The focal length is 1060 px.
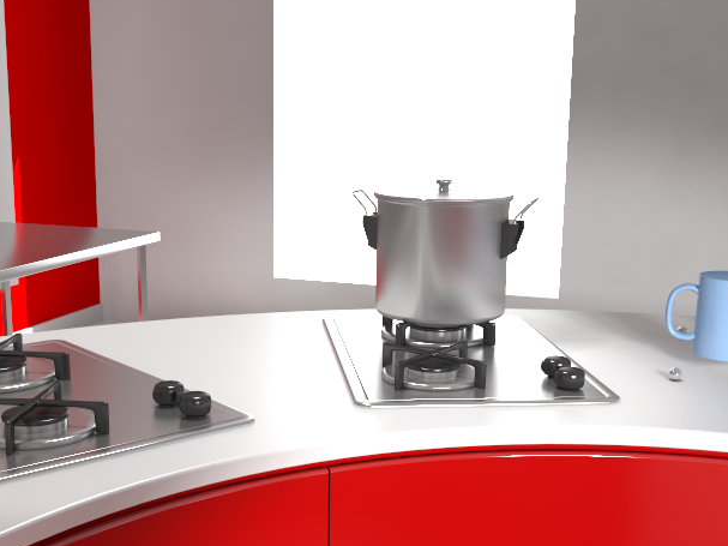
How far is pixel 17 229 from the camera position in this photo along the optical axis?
13.2 ft

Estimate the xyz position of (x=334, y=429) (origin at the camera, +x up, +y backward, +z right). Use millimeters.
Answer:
(-159, -1077, -31)

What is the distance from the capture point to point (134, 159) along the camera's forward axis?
5.42 m

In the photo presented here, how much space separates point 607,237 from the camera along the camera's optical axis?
474 centimetres

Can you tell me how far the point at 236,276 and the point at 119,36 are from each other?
4.36ft

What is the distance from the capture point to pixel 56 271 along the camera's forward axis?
5223 mm

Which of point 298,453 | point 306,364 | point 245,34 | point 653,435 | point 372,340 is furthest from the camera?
point 245,34

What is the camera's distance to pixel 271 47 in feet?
16.7

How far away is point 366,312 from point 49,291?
385 centimetres

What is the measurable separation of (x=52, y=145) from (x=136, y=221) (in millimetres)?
590

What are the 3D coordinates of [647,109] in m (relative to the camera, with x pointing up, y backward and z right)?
(0.70, -4.61, 1.21)

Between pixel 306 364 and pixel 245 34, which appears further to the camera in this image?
pixel 245 34

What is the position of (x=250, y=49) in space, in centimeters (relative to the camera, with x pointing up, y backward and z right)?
(107, -514, -55)

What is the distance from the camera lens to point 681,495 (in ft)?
3.62

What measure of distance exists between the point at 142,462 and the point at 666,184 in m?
4.00

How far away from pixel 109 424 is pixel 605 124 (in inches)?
154

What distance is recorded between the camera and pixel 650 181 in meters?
4.65

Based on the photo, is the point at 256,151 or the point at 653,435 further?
the point at 256,151

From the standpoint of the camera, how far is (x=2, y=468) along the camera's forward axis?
0.93 m

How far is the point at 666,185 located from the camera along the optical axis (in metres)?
4.63

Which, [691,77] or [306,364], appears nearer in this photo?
[306,364]

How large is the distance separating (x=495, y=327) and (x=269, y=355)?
1.00 ft

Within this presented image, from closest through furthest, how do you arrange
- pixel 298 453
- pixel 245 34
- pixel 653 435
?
1. pixel 298 453
2. pixel 653 435
3. pixel 245 34
